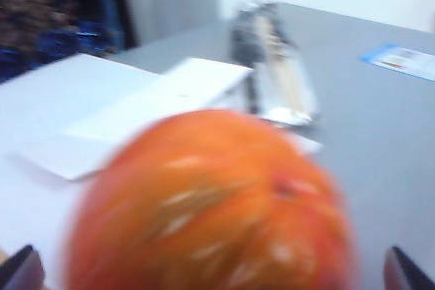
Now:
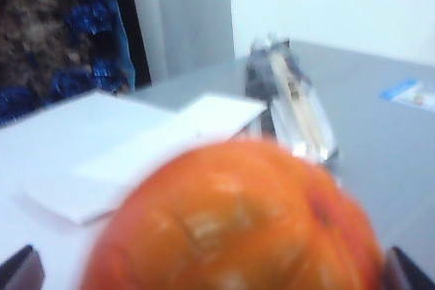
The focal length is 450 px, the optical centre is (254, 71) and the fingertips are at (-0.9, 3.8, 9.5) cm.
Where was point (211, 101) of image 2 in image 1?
[197, 63]
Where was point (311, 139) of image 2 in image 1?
[294, 101]
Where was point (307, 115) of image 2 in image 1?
[291, 77]
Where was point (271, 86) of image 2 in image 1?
[256, 49]
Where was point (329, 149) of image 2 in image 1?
[312, 111]
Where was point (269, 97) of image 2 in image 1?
[255, 59]
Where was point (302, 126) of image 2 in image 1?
[286, 88]
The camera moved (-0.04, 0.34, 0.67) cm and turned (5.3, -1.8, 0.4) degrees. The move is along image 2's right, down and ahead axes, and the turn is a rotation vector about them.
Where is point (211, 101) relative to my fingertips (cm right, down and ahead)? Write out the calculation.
Match in image 1: (197, 63)
Lens distortion: small
With the camera's turn undone = (197, 63) rotated by (-5.3, 1.8, -0.4) degrees = (211, 105)
Disparity in y = 105 - 101 = 4 px, too small to triangulate
Estimated depth: about 31.8 cm
Right of the camera = (x - centre x) * depth / focal length = (211 - 254) * 31.8 / 450 = -3.0 cm
Down from the camera = (y - centre y) * depth / focal length = (101 - 71) * 31.8 / 450 = 2.1 cm
Offset = (right, down, depth) - fingertips = (-3.0, 2.1, 31.8) - (-0.9, 3.8, 9.5) = (-2.1, -1.7, 22.3) cm
Between the fingers? no
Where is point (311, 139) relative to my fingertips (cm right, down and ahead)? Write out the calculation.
Match in image 1: (294, 101)
Lens distortion: small
With the camera's turn undone = (294, 101) rotated by (-5.3, 1.8, -0.4) degrees = (309, 143)
Disparity in y = 143 - 139 = 4 px, too small to triangulate
Estimated depth: about 25.8 cm
Right of the camera = (x - centre x) * depth / focal length = (311 - 254) * 25.8 / 450 = 3.3 cm
Down from the camera = (y - centre y) * depth / focal length = (139 - 71) * 25.8 / 450 = 3.9 cm
Offset = (right, down, depth) - fingertips = (3.3, 3.9, 25.8) - (-0.9, 3.8, 9.5) = (4.2, 0.1, 16.3) cm
Between the fingers? no
